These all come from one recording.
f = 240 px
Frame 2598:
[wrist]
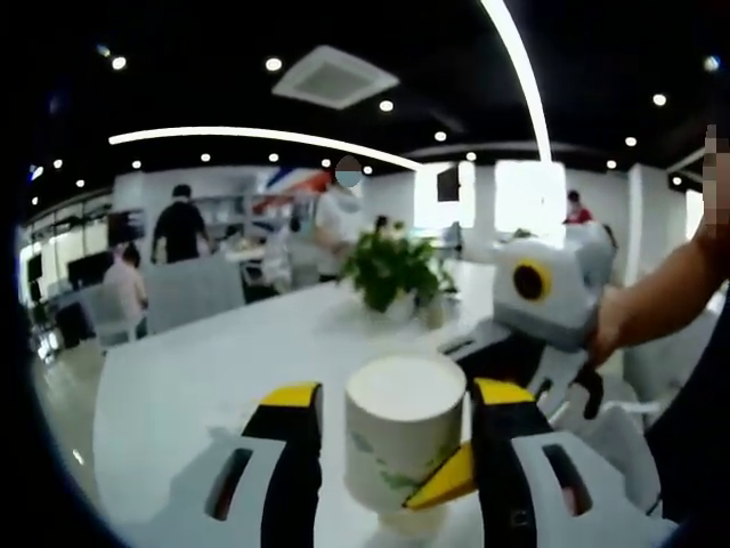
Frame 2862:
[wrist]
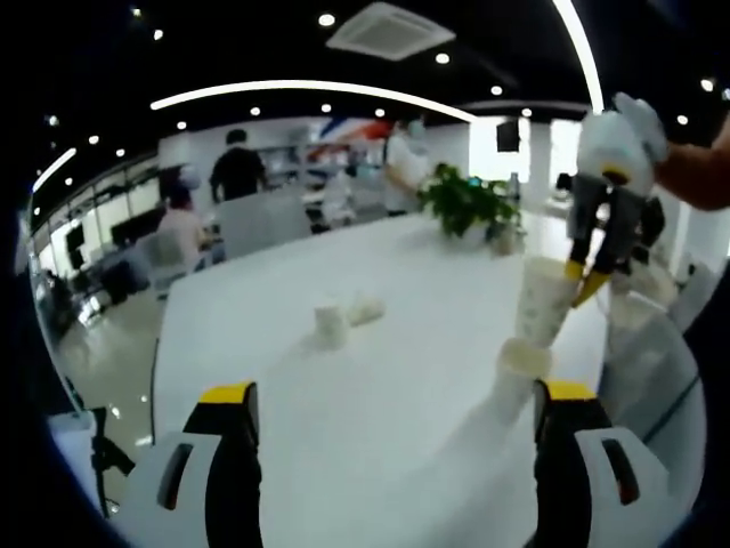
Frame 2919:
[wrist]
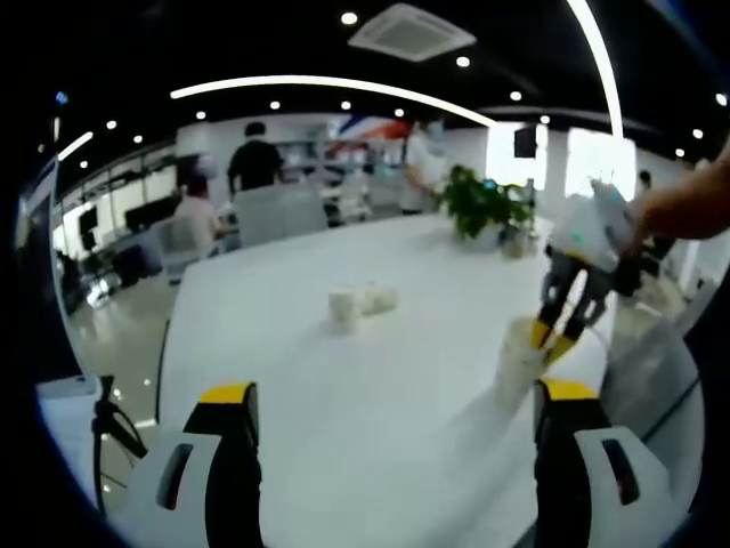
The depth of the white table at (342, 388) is 0.33 meters.
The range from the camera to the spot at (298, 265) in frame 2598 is 2.38 meters.
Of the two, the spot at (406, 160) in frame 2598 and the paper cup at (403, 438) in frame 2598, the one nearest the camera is the paper cup at (403, 438) in frame 2598.
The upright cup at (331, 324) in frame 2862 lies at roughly 0.41 meters from the camera.
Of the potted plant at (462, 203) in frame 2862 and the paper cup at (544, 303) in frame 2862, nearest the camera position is the paper cup.
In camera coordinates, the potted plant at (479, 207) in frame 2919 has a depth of 0.79 meters.
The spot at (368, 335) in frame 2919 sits 0.45 meters from the camera.
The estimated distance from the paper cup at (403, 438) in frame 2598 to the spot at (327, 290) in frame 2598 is 1.20 meters.
